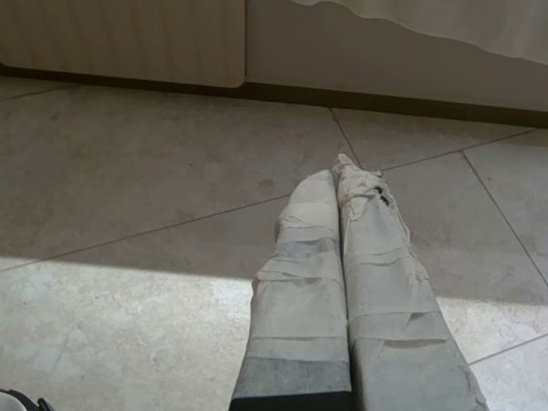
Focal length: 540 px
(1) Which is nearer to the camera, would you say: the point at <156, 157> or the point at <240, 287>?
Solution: the point at <240, 287>
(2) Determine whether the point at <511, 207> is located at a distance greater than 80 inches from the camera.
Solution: nope
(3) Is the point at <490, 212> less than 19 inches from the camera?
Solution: nope
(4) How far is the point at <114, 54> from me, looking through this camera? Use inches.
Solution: about 35.8 inches
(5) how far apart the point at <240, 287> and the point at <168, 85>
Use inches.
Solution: about 16.8 inches
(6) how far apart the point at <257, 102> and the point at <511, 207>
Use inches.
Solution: about 19.2 inches
